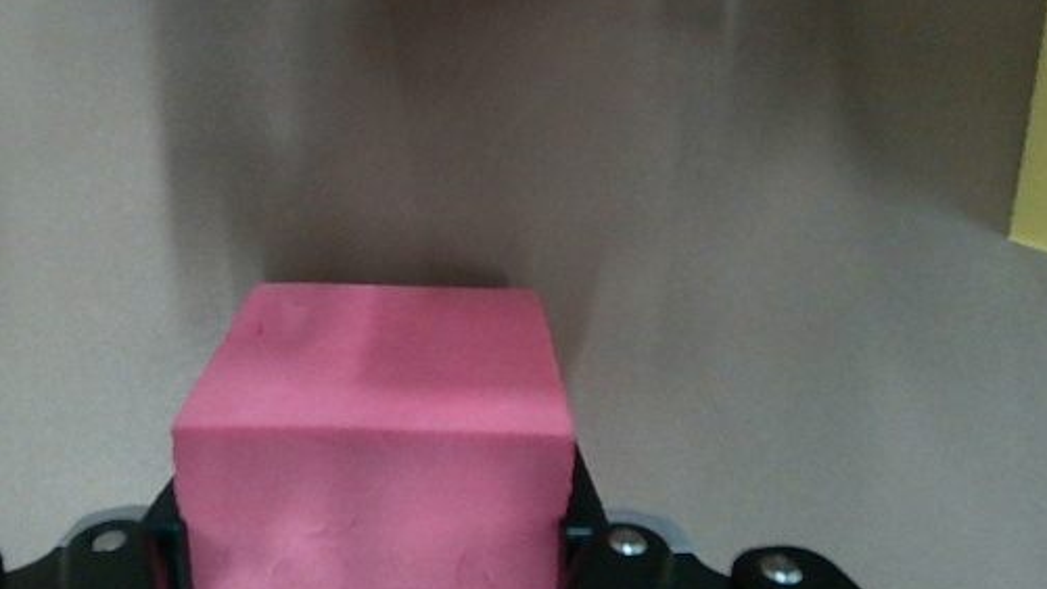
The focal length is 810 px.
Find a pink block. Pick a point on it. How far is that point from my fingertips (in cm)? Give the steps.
Where the fingertips would meet: at (388, 494), depth ≈ 16.4 cm
Pink block: at (375, 439), depth ≈ 11.5 cm
Forward = object depth - fingertip depth = 11.5 - 16.4 = -4.9 cm
Right of the fingertips ≈ 0.1 cm
Down from the fingertips ≈ -2.7 cm
Total distance = sqrt(forward^2 + right^2 + down^2) = sqrt((-4.9)^2 + 0.1^2 + (-2.7)^2) = 5.6 cm
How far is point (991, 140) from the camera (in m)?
0.168
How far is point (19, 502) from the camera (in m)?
0.188
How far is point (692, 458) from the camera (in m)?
0.181
